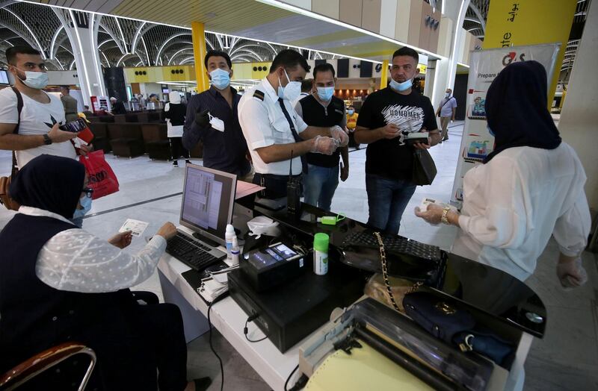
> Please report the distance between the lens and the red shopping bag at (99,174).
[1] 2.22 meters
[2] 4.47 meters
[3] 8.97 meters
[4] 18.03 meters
[1]
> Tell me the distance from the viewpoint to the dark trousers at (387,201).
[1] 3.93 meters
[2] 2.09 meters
[2]
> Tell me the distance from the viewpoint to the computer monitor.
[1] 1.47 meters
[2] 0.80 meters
[1]
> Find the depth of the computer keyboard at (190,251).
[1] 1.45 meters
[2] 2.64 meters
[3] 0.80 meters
[1]
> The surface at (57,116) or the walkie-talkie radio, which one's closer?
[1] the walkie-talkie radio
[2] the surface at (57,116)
[1]
